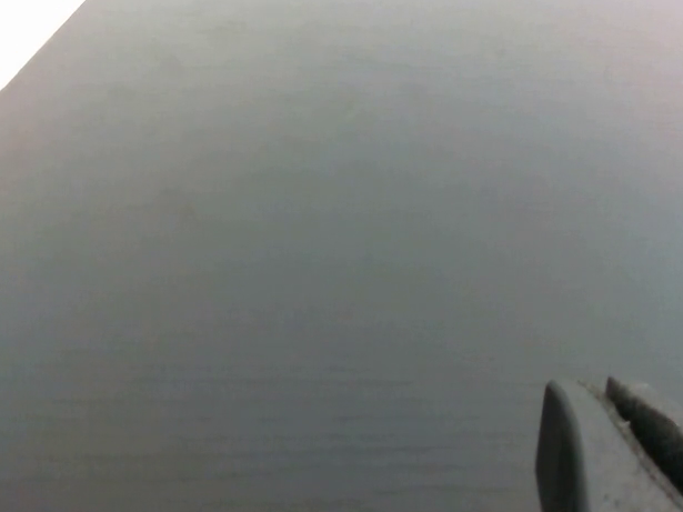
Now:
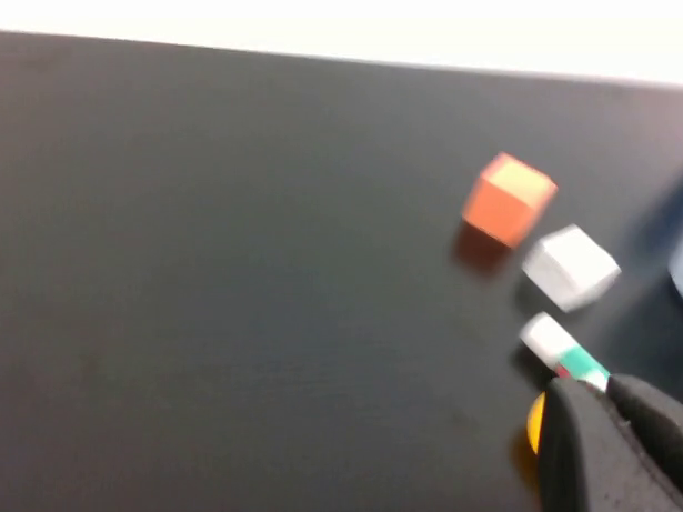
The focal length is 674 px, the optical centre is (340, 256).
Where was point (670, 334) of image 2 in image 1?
out of view
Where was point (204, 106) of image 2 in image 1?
out of view
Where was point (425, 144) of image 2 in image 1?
out of view
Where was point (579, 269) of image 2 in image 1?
out of view
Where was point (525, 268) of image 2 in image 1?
out of view
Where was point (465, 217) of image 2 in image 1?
out of view
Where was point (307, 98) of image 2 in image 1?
out of view
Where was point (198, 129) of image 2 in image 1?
out of view
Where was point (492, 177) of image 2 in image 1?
out of view
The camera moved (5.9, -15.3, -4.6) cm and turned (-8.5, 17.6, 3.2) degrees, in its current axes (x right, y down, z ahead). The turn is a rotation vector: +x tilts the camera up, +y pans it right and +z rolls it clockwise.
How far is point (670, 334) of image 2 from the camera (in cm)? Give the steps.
Match in image 1: out of view, so can't triangulate
Depth by eye ≈ 39.7 cm
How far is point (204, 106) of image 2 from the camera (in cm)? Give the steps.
Match in image 1: out of view, so can't triangulate
Depth by eye ≈ 47.1 cm
